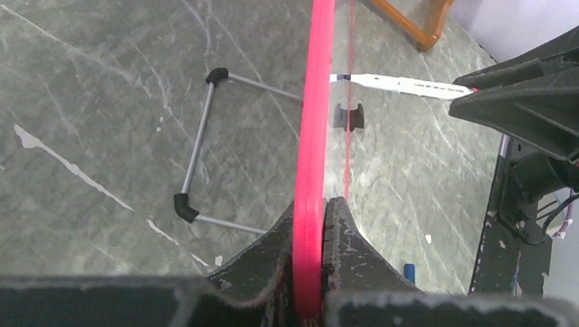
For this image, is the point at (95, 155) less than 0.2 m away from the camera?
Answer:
no
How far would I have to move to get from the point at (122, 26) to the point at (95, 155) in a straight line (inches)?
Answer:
5.0 in
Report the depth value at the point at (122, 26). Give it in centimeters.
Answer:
39.7 cm
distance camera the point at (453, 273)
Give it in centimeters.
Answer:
47.4 cm
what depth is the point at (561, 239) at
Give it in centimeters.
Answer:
60.2 cm
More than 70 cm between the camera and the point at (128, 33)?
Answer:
no
